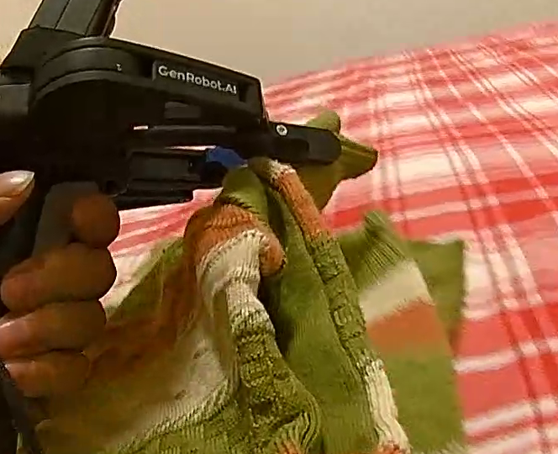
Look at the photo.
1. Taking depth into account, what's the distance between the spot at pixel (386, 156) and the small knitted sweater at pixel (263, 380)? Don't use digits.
three hundred ninety-two millimetres
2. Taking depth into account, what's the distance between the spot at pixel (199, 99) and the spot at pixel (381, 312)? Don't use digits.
one hundred thirty millimetres
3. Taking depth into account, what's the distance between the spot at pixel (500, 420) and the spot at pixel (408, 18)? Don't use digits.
two thousand seventy-seven millimetres
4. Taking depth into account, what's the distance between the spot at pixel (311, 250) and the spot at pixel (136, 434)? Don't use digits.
eighty-six millimetres
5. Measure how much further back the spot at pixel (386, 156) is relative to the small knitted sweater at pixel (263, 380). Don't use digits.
three hundred sixty-one millimetres
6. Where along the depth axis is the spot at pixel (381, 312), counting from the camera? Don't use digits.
two hundred thirty-six millimetres
